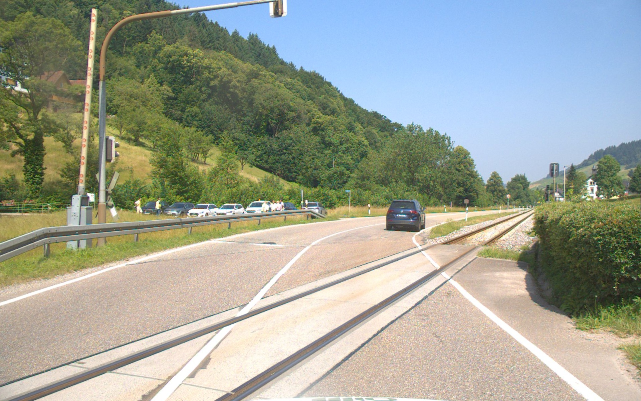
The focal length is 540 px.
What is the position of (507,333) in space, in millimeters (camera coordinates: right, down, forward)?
(2032, 1454, 6026)

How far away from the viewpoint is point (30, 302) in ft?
24.0

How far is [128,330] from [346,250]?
31.8ft

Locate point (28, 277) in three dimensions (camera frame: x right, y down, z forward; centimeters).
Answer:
(-491, 127, 891)

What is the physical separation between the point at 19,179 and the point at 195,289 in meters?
72.5

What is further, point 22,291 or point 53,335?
point 22,291

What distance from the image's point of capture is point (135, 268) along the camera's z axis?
10587 mm

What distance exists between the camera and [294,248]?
15566mm

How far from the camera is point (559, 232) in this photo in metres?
8.28

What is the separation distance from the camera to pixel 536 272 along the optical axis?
12087 mm

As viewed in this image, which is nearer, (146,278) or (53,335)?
(53,335)

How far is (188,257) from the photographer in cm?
1249

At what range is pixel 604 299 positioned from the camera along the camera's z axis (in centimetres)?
730

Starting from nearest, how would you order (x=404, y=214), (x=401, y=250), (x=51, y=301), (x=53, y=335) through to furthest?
(x=53, y=335) → (x=51, y=301) → (x=401, y=250) → (x=404, y=214)

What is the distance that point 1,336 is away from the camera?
5.67m

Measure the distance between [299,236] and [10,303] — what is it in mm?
13039

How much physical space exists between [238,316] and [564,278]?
20.5ft

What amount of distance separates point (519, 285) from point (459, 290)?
1494 mm

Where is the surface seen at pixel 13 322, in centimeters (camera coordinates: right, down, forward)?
(-361, 138, 624)

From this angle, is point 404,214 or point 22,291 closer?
point 22,291

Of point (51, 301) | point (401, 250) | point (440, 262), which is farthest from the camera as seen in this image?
point (401, 250)

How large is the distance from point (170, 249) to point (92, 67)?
15.2ft

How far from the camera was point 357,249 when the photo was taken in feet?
51.9
